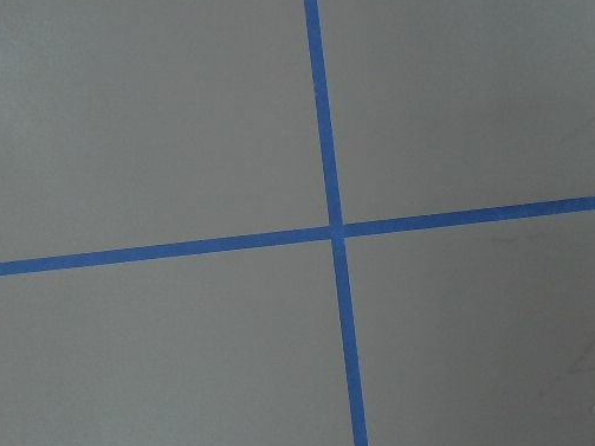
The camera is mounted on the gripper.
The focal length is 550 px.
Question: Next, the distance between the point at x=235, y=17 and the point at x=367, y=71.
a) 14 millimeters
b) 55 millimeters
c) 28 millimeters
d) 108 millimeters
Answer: d)

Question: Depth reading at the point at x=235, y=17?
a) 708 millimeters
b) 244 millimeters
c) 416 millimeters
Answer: c)

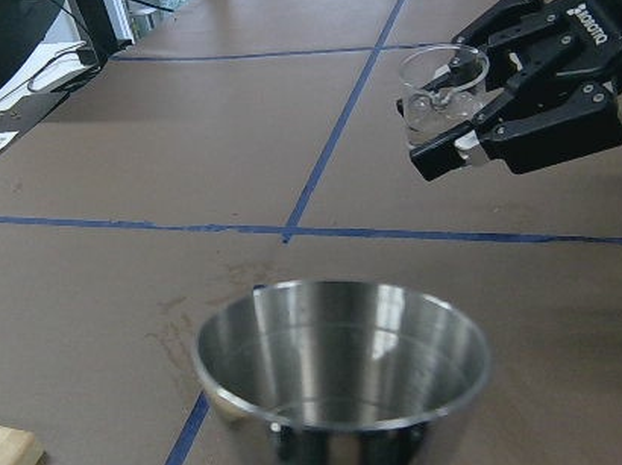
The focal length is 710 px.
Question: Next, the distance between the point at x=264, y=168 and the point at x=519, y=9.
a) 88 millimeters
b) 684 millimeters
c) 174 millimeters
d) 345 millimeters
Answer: d)

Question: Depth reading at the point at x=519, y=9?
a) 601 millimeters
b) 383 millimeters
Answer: b)

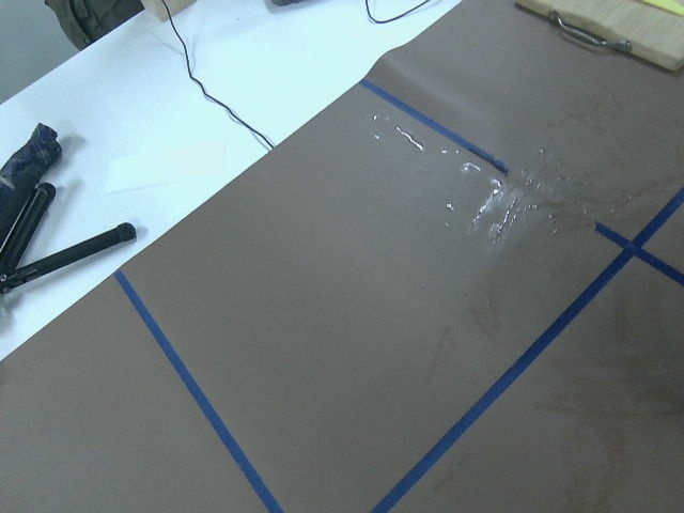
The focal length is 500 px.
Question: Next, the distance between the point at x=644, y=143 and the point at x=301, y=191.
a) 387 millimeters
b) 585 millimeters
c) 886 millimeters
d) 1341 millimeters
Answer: a)

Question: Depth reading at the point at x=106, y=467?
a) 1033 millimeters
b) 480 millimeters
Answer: b)

